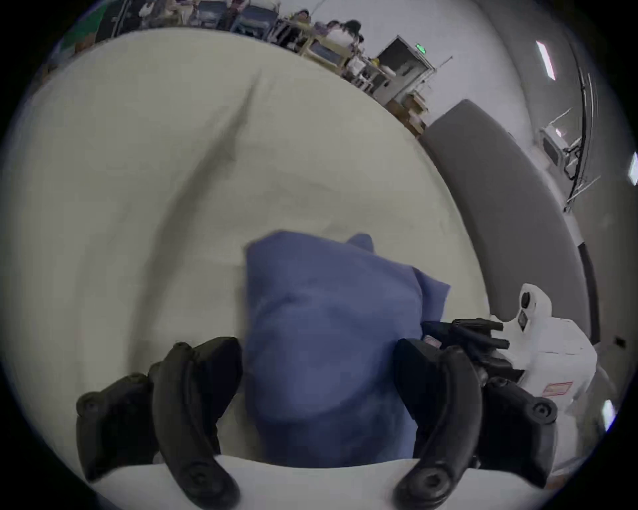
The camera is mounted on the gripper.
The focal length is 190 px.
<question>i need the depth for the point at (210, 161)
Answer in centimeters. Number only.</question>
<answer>12.8</answer>
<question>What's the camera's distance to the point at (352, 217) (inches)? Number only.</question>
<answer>7.8</answer>
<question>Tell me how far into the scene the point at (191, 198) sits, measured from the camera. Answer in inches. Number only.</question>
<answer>4.3</answer>
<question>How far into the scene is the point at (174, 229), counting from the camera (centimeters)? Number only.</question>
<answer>9.6</answer>
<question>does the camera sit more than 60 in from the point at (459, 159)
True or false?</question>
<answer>False.</answer>
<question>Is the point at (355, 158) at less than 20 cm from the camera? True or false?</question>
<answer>False.</answer>
